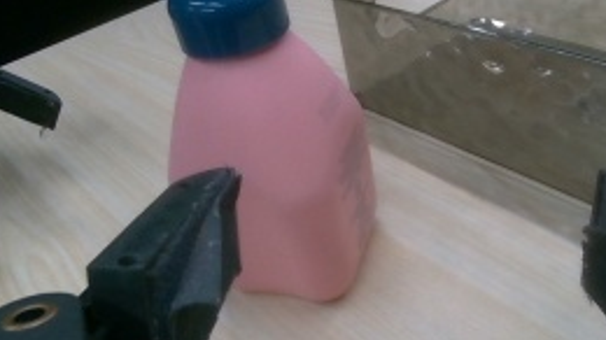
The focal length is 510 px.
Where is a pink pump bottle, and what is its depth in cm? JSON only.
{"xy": [269, 112], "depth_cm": 16.7}
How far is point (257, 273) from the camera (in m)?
0.211
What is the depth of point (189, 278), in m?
0.076
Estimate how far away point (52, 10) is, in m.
0.890
